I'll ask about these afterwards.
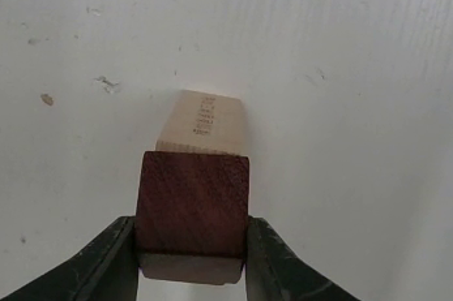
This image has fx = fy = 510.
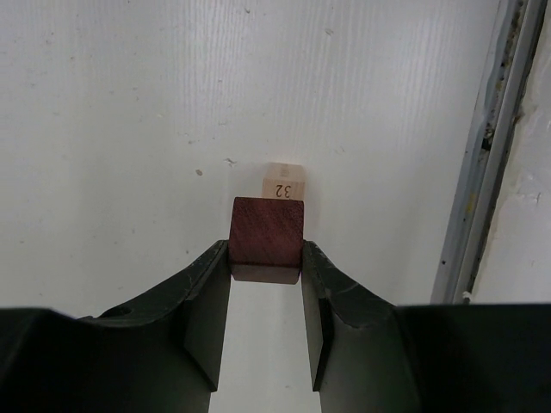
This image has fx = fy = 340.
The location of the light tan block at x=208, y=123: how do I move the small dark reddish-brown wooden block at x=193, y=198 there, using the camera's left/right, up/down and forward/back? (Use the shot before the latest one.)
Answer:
0.4 centimetres right; 2.3 centimetres up; 3.2 centimetres forward
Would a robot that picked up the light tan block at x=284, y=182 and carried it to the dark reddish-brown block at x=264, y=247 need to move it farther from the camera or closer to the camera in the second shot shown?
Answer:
closer
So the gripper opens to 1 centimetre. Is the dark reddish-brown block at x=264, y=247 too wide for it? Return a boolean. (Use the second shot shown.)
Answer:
true
